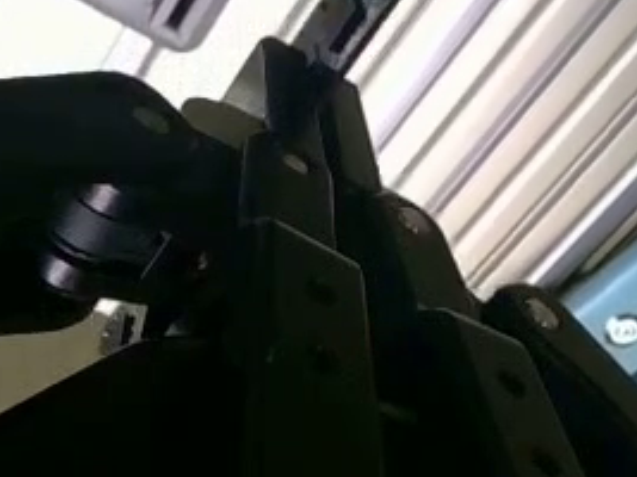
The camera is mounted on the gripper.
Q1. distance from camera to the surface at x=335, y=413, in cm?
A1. 7.7

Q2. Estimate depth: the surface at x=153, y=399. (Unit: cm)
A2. 8.2

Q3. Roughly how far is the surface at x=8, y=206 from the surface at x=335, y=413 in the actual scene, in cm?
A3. 3.9

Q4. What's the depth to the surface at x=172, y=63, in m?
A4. 0.371

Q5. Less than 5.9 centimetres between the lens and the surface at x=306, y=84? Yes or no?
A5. no

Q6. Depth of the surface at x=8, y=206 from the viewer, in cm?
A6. 9.2

